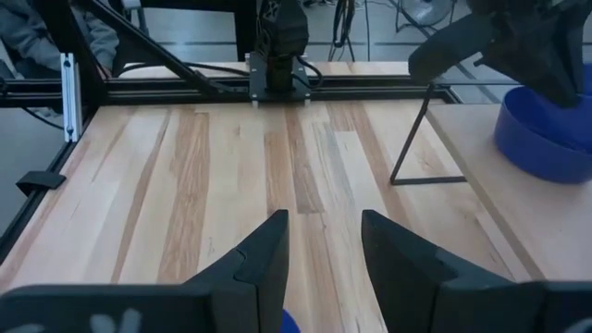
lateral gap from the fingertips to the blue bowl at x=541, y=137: 0.20 meters right
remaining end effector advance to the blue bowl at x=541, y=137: 0.16 meters
